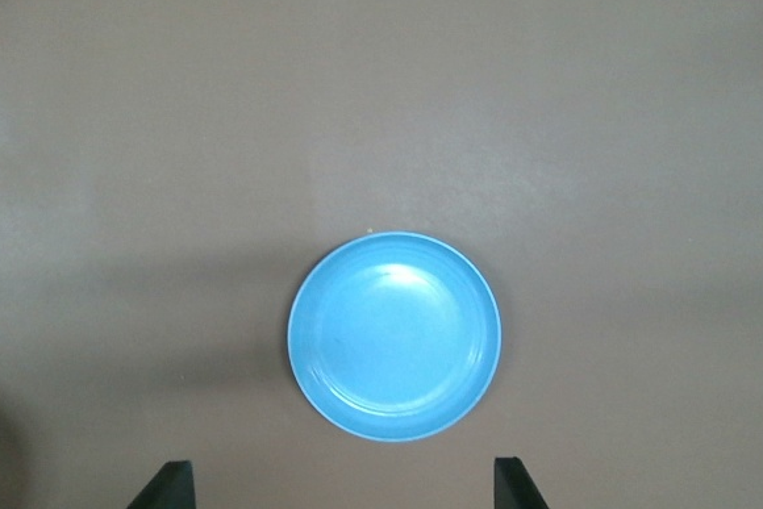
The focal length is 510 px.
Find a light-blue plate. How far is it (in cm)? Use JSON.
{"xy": [393, 329], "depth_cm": 48.1}
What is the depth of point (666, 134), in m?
0.479
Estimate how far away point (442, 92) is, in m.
0.467
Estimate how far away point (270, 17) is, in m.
0.453
